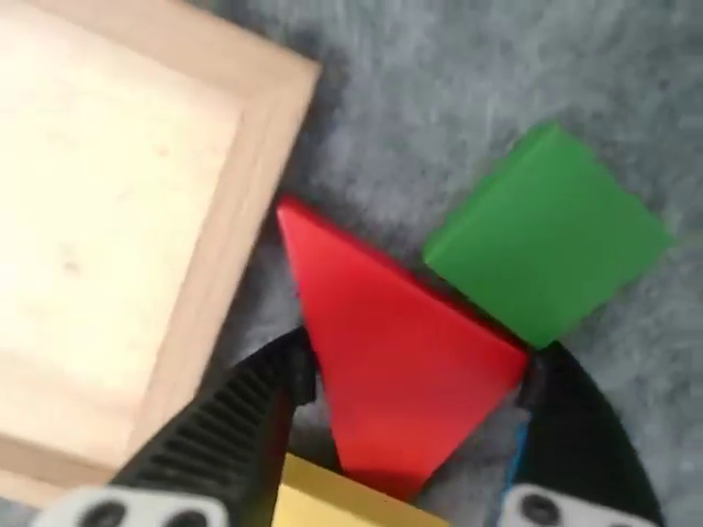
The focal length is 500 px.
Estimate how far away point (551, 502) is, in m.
0.072
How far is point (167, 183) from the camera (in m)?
0.100
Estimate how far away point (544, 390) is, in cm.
10.0
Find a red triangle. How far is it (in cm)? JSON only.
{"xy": [395, 352], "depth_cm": 11.0}
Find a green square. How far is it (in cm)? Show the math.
Position in the image: (548, 246)
Opposite edges: (481, 309), (611, 176)
Size in the image = √((611 - 481)² + (309 - 176)²) = 186 px
Physical size ≈ 3.5 cm
Depth = focal length · physical size / size in the image = 500 · 3.5 / 186 = 9.4 cm
